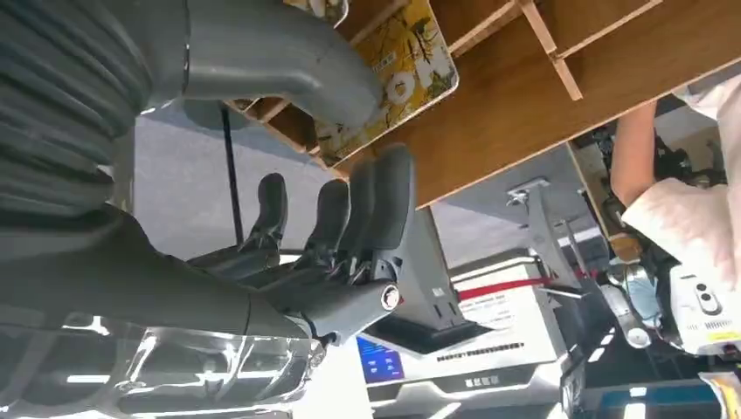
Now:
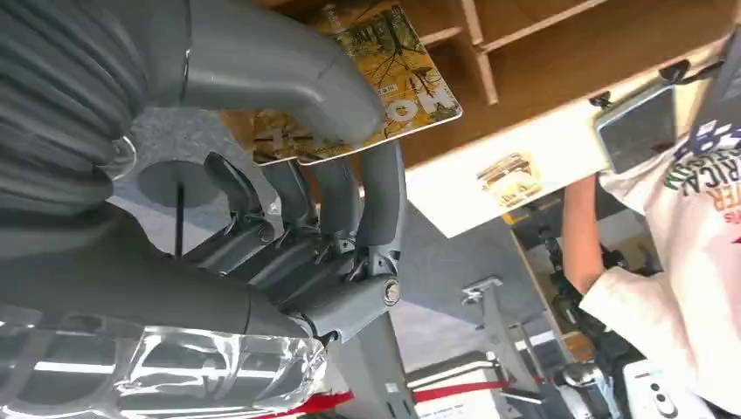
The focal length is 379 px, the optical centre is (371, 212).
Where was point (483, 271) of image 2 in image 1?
[530, 174]
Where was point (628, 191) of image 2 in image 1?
[702, 97]
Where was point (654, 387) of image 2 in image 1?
[701, 287]
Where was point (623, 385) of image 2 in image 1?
[667, 285]
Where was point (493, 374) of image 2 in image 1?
[534, 269]
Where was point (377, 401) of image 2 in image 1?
[425, 303]
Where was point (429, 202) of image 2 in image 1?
hidden
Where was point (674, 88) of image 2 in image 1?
out of view
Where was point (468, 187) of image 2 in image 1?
hidden
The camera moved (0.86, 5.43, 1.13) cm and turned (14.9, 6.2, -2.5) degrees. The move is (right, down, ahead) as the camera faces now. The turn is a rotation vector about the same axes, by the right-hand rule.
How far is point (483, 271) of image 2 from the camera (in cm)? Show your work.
In image 1: (530, 174)
Lens distortion: small
With the camera's turn undone = (530, 174) rotated by (-14.9, -6.2, 2.5) degrees = (484, 279)
Disparity in y = 279 - 271 = 8 px, too small to triangulate
Estimated depth ≈ 331.0 cm
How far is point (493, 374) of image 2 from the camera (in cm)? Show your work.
In image 1: (534, 269)
Lens distortion: small
With the camera's turn undone = (534, 269) rotated by (-14.9, -6.2, 2.5) degrees = (493, 378)
Disparity in y = 378 - 374 = 4 px, too small to triangulate
Estimated depth ≈ 565.1 cm
